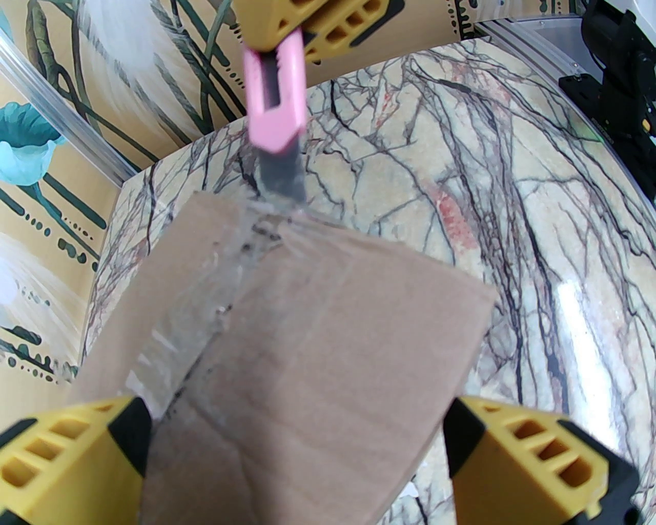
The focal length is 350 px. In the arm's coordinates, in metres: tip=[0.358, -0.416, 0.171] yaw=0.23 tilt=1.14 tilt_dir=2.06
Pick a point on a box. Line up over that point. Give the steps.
Box: pixel (318, 359)
Going straight down, the gripper lands at: (280, 410)
Error right in the image: about 0.016 m
Error up in the image: about 0.012 m
Image right, in the arm's axes = (cos(yaw), sin(yaw)) = (cos(0.23), sin(0.23)) = (0.974, 0.228)
Image up, in the arm's axes = (-sin(yaw), cos(yaw)) = (-0.228, 0.974)
Move = error right * image right + error up * image up = 0.016 * (0.974, 0.228) + 0.012 * (-0.228, 0.974) = (0.013, 0.015) m
New position = tip + move = (0.358, -0.416) + (0.013, 0.015) = (0.371, -0.401) m
Distance to move = sqrt(0.013^2 + 0.015^2) = 0.01985 m
Lined up before the move (within 0.02 m)? 0.01985 < 0.02, so yes
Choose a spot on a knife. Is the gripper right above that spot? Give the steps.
Knife: pixel (274, 101)
Going straight down, the gripper lands at: (280, 410)
Error right in the image: about 0.012 m
Error up in the image: about 0.106 m
Image right, in the arm's axes = (cos(yaw), sin(yaw)) = (cos(0.23), sin(0.23)) = (0.974, 0.228)
Image up, in the arm's axes = (-sin(yaw), cos(yaw)) = (-0.228, 0.974)
Move = error right * image right + error up * image up = 0.012 * (0.974, 0.228) + 0.106 * (-0.228, 0.974) = (-0.012, 0.106) m
New position = tip + move = (0.358, -0.416) + (-0.012, 0.106) = (0.346, -0.310) m
Distance to move = sqrt((-0.012)^2 + 0.106^2) = 0.107 m
Lined up (within 0.02 m)? 0.107 >= 0.02, so no
